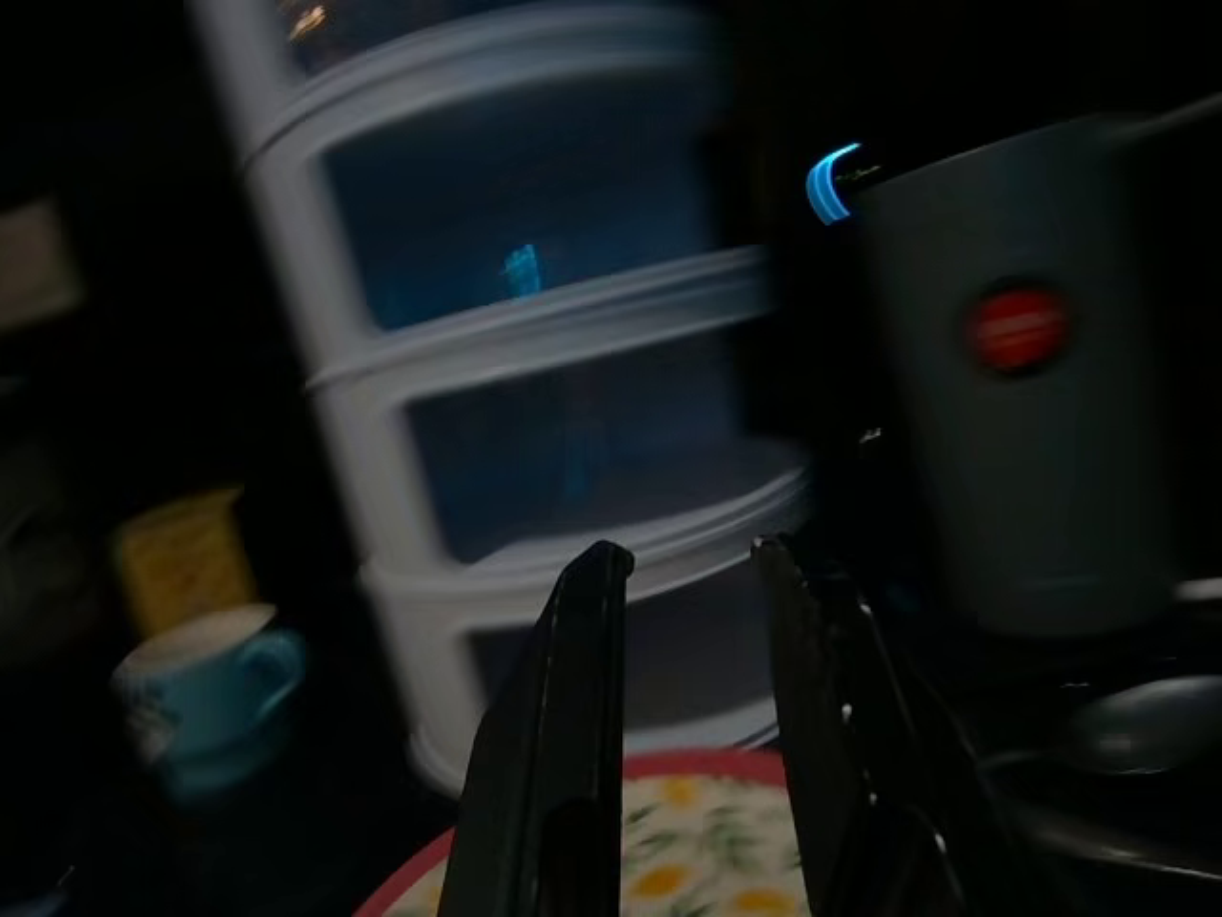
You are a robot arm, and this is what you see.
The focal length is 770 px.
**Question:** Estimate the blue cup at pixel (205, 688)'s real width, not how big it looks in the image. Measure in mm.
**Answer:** around 102 millimetres

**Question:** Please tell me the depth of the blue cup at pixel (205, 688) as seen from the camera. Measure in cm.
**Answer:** around 43.8 centimetres

